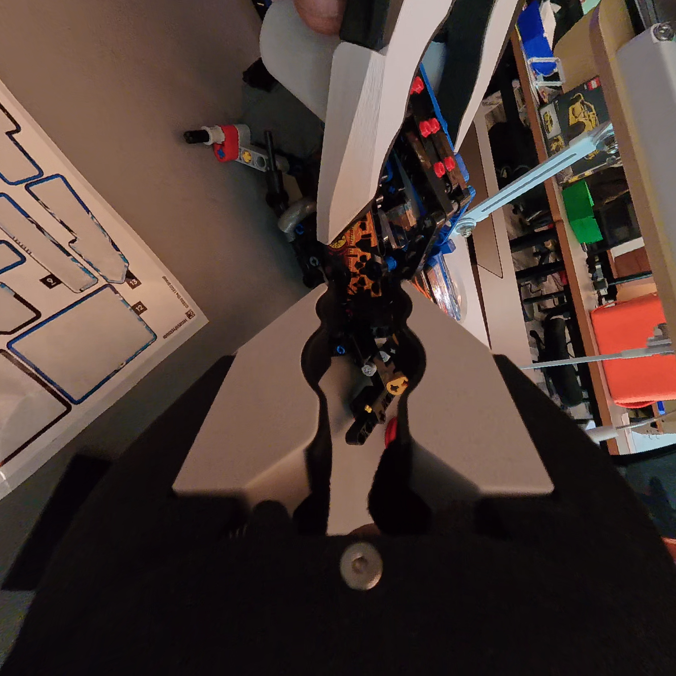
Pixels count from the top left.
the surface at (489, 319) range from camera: 0.40 m.
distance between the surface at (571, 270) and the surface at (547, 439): 1.68 m.
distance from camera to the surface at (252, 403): 0.08 m.
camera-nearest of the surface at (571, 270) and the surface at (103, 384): The surface at (103, 384).
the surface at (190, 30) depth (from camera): 0.17 m.
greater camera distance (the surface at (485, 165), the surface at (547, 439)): The surface at (485, 165).
